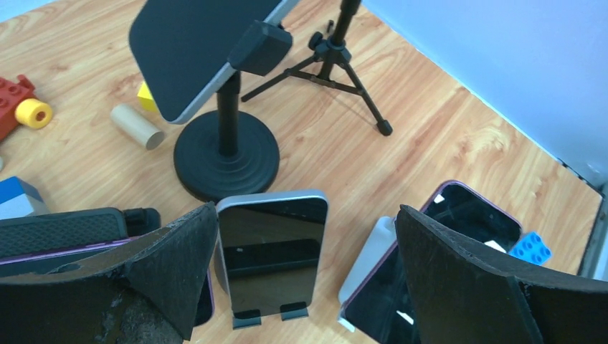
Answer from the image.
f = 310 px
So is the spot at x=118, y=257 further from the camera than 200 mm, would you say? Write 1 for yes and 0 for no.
0

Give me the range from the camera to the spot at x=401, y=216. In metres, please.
0.142 m.

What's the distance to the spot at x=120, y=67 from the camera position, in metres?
0.360 m.

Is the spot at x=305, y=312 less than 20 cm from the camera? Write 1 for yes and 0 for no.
0

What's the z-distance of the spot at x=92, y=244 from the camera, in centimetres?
18.3 cm.

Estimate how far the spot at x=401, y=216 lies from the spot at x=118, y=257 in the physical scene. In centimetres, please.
11.1 cm.

